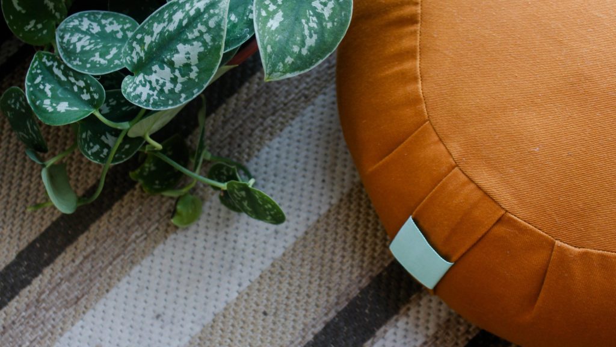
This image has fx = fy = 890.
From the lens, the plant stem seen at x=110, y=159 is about 0.611 meters away.
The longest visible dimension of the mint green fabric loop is 0.047 meters.
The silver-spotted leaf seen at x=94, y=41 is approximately 0.043 meters in width.
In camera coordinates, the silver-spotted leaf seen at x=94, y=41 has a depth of 0.590 meters.
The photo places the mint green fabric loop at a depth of 0.642 meters.
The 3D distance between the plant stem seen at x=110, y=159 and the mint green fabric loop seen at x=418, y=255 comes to 0.229 meters.
